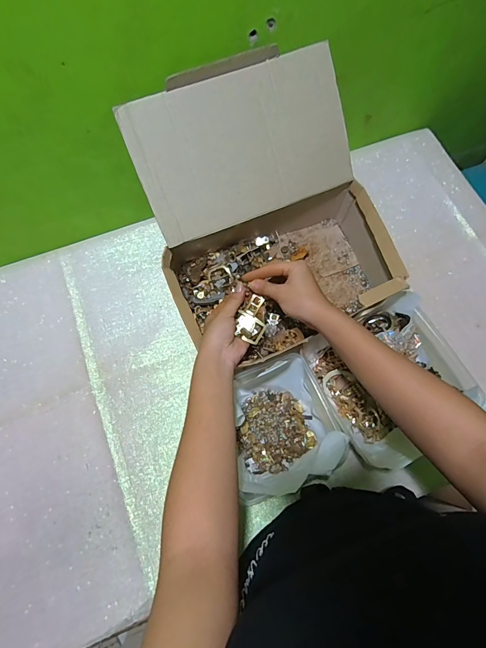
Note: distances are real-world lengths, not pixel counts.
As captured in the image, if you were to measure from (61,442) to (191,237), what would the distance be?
37.1cm

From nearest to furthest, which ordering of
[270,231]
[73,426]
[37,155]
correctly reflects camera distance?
[37,155] < [73,426] < [270,231]

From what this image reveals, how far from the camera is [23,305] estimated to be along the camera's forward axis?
24.54 inches

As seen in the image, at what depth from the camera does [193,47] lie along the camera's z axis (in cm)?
44.5

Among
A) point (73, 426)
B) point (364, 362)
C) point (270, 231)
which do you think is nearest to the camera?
point (364, 362)

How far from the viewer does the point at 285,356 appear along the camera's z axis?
0.517 m

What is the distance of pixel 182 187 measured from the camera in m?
0.509

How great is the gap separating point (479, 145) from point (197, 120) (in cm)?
75.1

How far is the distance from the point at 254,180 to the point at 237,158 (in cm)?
3.9

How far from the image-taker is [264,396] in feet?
1.779

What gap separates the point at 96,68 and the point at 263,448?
1.770 feet

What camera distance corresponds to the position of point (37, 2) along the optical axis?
359 mm

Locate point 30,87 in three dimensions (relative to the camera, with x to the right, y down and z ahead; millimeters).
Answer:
(-248, -276, 410)

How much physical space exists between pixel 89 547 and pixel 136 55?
2.131 feet

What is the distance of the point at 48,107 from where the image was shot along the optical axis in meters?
0.436

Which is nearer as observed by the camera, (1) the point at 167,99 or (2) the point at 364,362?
(2) the point at 364,362

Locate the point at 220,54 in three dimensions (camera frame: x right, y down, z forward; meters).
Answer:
(-0.029, -0.351, 0.457)

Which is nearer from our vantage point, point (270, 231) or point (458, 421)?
point (458, 421)

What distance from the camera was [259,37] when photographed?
455 mm

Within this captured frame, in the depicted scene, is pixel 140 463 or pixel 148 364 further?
pixel 148 364

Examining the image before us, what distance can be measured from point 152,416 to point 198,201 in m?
0.335

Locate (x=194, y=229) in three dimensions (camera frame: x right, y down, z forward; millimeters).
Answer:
(-72, -140, 522)

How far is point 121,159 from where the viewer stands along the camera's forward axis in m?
0.529
